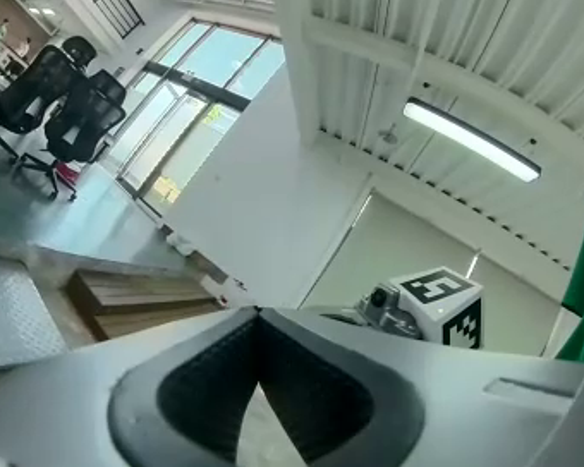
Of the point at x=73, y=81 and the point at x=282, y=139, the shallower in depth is the point at x=73, y=81.
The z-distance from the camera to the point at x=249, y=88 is 14.2 ft.
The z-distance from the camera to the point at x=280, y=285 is 11.1 ft.
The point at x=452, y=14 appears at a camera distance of 3.9 ft.
